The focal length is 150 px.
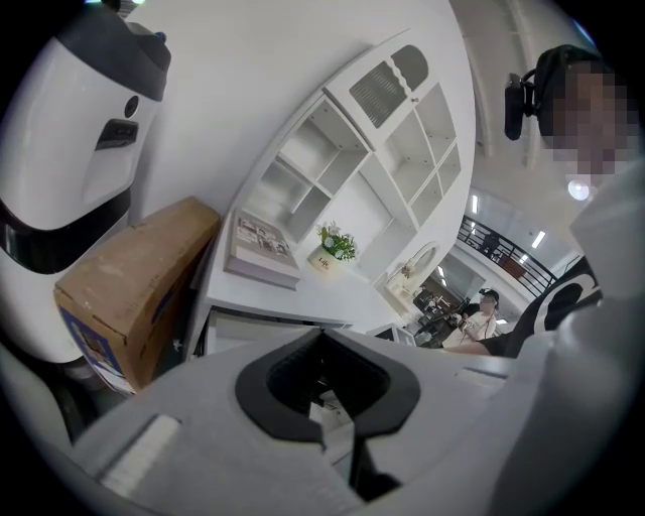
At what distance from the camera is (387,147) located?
0.781 meters

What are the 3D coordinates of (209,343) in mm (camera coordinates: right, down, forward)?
(-214, 164, 223)

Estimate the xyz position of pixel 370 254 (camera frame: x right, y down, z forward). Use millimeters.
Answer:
(382, -13, 1197)

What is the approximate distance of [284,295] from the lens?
31.4cm

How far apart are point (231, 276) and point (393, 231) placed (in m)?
1.144

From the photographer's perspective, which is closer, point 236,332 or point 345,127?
point 236,332

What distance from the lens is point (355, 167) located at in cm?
55.3

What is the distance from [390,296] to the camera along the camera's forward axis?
5.109ft

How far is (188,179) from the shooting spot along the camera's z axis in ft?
1.587

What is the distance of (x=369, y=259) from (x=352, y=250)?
2.227 feet

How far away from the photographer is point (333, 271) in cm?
60.4

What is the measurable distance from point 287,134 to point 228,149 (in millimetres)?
312

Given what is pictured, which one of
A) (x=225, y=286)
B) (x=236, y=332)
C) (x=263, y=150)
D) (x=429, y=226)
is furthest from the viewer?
(x=429, y=226)

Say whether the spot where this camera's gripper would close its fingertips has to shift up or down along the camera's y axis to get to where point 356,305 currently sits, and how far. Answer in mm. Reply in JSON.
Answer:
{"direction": "down", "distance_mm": 135}

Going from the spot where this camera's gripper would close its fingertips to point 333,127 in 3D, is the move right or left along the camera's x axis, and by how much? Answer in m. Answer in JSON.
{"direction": "right", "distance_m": 0.033}

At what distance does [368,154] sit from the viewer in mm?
531

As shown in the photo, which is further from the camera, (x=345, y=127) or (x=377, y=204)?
(x=377, y=204)

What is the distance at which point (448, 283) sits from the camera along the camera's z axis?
11.804ft

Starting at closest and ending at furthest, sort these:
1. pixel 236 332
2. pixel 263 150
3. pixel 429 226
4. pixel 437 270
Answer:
pixel 236 332 < pixel 263 150 < pixel 429 226 < pixel 437 270

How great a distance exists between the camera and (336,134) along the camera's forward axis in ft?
1.823

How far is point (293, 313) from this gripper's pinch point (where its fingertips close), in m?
0.197

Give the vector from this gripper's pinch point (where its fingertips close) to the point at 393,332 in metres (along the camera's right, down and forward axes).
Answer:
(0.106, 0.070, 0.109)

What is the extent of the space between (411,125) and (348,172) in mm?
474

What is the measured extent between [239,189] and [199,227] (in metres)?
0.280

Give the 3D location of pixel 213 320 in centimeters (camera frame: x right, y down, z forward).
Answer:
(-23.1, 13.7, 26.5)

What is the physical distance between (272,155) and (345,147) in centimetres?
38.7

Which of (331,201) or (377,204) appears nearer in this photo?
(331,201)
